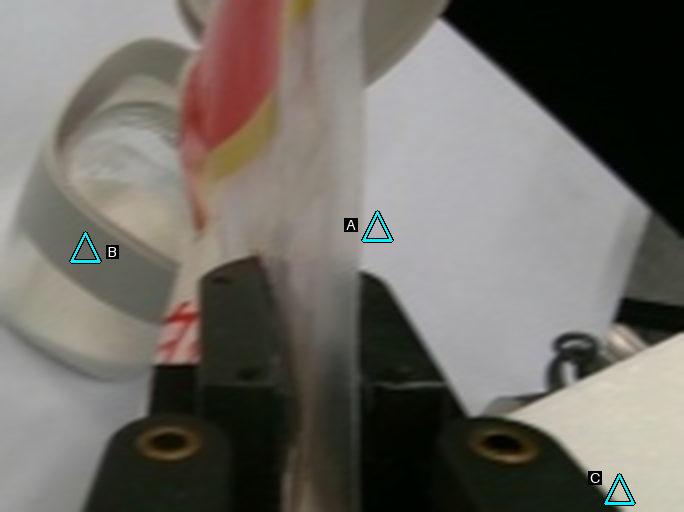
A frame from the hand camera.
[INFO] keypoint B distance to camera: 8.2 inches.
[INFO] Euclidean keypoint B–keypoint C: 5.9 inches.
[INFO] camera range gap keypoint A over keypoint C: 11.0 inches.
